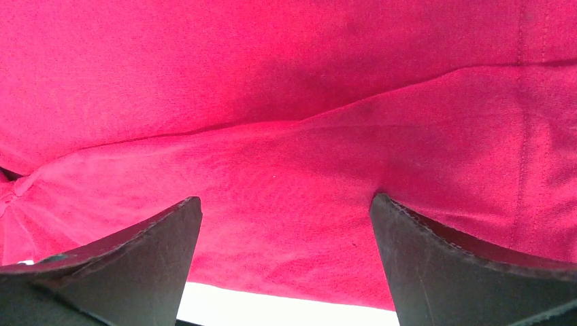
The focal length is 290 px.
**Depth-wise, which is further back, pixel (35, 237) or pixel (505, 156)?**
Pixel (35, 237).

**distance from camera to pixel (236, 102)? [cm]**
15.8 centimeters.

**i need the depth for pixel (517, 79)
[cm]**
10.6 centimeters.

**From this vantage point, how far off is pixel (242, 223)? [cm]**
19.7 centimeters.

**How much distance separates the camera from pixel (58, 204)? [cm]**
27.9 centimeters.

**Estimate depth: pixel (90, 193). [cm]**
25.0 centimeters.

